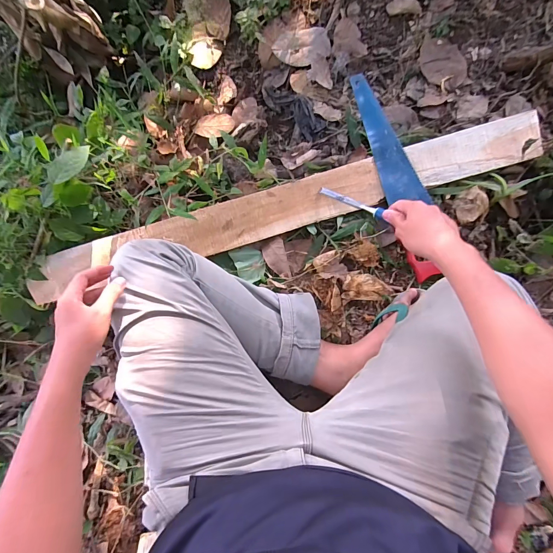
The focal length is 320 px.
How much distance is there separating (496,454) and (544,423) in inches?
6.45

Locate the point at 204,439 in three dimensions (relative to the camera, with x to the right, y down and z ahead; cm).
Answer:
(-9.7, 21.9, 43.5)

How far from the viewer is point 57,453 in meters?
0.354

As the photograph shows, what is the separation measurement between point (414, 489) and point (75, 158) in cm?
69.9

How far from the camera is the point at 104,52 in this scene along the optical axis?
77.0 cm

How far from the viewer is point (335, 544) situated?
26.1 centimetres

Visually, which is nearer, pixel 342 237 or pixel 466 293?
pixel 466 293

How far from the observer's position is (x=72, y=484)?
0.353 metres

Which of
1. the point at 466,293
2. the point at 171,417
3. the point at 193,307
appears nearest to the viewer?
the point at 466,293

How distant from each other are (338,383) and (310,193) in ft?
1.156

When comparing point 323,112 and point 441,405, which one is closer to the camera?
point 441,405

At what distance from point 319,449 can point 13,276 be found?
65.0cm

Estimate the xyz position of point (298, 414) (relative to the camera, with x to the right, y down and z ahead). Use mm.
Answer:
(33, 204, 476)

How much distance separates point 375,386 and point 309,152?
457mm

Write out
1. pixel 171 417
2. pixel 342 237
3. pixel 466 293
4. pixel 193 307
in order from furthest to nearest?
pixel 342 237, pixel 193 307, pixel 171 417, pixel 466 293

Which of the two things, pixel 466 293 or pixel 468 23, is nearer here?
pixel 466 293

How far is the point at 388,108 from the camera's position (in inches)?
25.34

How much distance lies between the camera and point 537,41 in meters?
0.648

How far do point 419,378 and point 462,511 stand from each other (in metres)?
0.150

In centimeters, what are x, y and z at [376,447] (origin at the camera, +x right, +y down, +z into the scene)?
(12.9, 22.0, 41.4)

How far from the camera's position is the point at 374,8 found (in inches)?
26.46

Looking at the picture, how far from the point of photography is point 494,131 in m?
0.622

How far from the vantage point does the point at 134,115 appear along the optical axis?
716 mm
